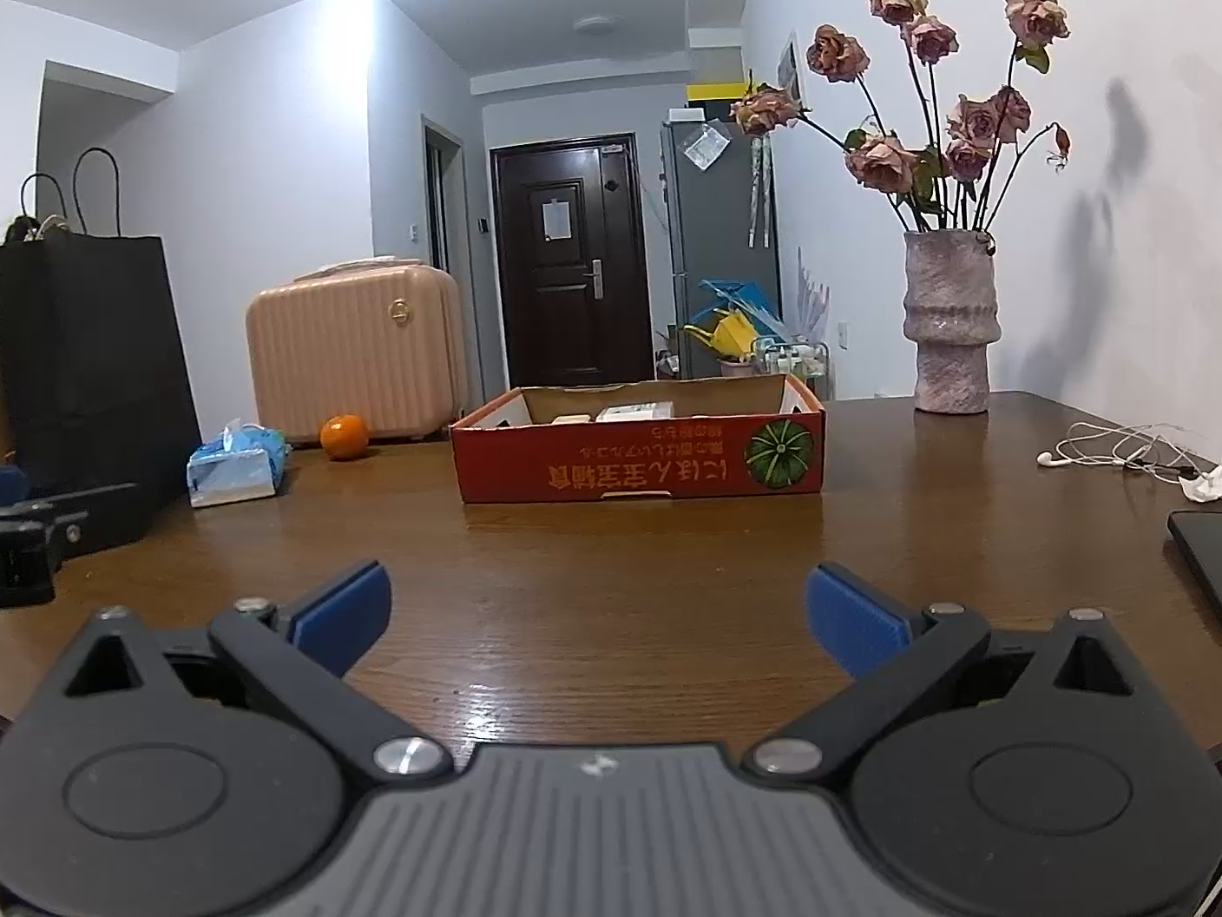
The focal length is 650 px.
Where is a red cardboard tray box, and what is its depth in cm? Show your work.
Position in the image: (639, 452)
Opposite edges: (452, 448), (825, 432)
Size in the image = √((825 − 452)² + (448 − 432)²) = 373 px
Actual size ≈ 32.7 cm
Distance from the camera = focal length × actual size / size in the image = 650 × 32.7 / 373 = 57.0 cm
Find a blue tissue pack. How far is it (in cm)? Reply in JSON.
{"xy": [234, 465], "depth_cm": 62.5}
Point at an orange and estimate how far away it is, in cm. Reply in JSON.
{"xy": [343, 435], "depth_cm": 77.7}
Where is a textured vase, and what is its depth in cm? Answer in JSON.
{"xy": [947, 326], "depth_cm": 73.5}
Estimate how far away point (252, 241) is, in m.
2.970
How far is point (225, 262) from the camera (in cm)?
300.3
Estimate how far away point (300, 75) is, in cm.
279.0
